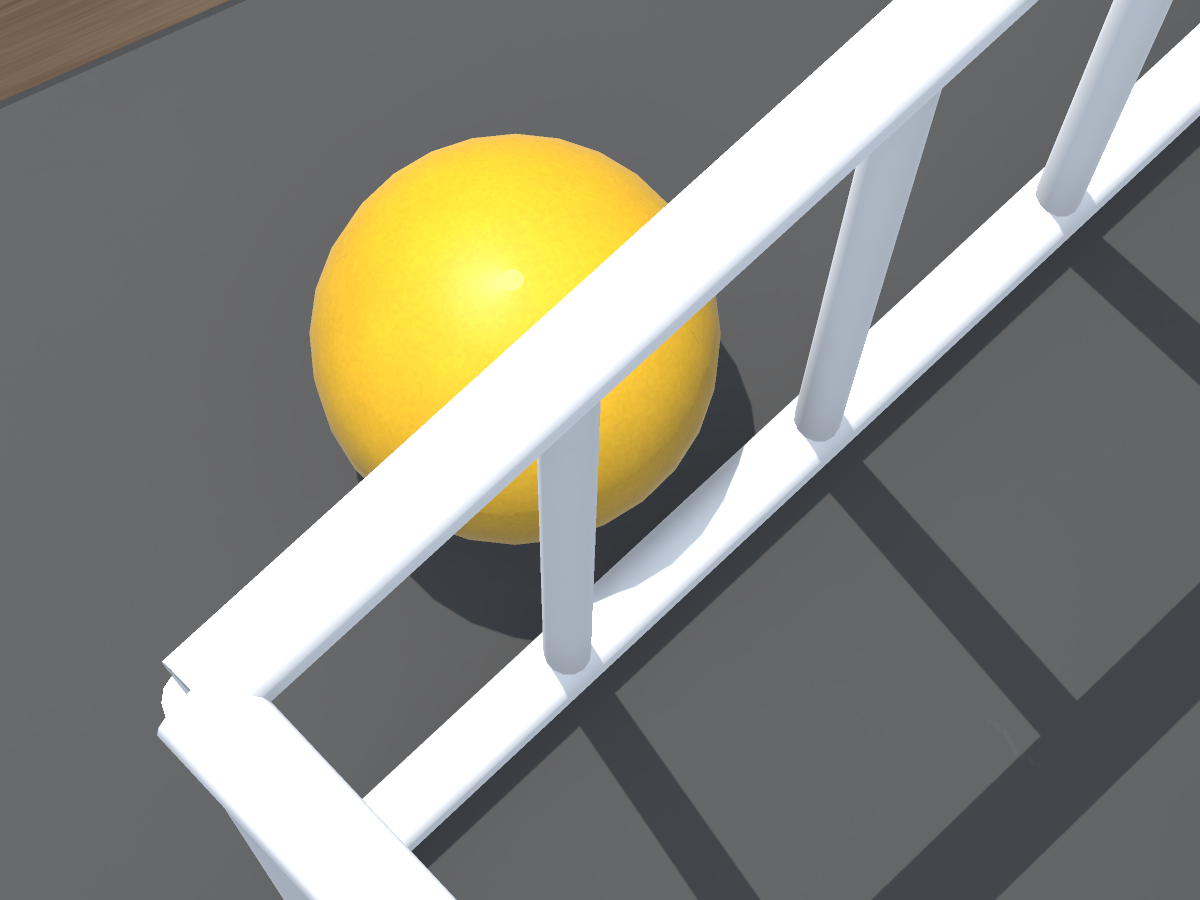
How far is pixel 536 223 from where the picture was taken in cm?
48.8

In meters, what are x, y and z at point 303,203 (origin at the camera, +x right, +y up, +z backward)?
(-0.047, 0.039, -0.551)

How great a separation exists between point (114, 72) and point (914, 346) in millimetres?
135

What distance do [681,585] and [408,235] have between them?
0.073 m

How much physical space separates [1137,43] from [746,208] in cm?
12.0

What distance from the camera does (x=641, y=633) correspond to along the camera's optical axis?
0.526 meters

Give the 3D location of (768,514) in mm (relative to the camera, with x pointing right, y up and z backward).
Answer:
(26, -10, -531)

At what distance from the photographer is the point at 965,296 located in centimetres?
53.5

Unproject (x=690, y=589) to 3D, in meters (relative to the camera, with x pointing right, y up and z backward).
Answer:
(0.014, -0.021, -0.528)

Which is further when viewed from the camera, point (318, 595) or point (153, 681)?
point (153, 681)

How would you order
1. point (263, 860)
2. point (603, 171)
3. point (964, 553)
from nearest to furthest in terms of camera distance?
point (263, 860)
point (603, 171)
point (964, 553)

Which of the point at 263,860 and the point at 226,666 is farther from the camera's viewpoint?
the point at 263,860

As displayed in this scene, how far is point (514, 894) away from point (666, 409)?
8.1 cm

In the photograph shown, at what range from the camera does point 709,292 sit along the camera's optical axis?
1.203ft

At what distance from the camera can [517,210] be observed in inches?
19.27

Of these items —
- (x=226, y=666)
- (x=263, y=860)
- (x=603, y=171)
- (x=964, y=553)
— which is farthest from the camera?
(x=964, y=553)

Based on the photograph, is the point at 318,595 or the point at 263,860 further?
the point at 263,860

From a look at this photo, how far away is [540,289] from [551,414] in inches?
4.93

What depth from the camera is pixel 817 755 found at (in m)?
0.530

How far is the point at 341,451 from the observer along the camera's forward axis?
54.1cm

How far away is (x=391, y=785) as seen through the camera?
517 mm

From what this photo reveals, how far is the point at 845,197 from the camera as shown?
55.2 cm
